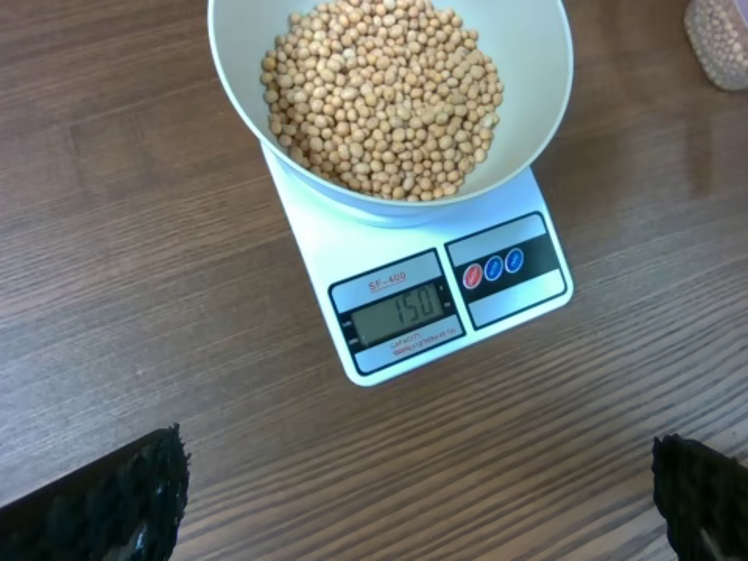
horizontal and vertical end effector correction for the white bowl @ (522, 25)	right: 49mm / up: 77mm
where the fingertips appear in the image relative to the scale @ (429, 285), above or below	below
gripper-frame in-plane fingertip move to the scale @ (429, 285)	left: 2mm / down: 62mm
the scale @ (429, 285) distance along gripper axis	197mm
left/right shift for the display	left: 27mm
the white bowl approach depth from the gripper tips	236mm
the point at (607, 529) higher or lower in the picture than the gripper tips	lower
